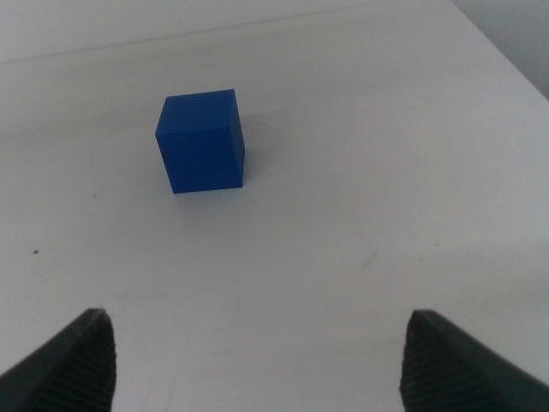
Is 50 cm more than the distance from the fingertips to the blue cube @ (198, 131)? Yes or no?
Yes.
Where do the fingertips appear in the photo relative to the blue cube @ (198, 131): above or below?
Below.
